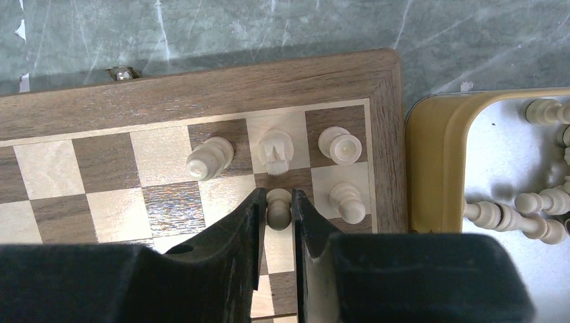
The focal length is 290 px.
**Question:** What is the separation between the fingertips and the board near (97, 186), in millimeters? Roughly is fine. Write numbers in words.
**Answer:** Ninety-nine millimetres.

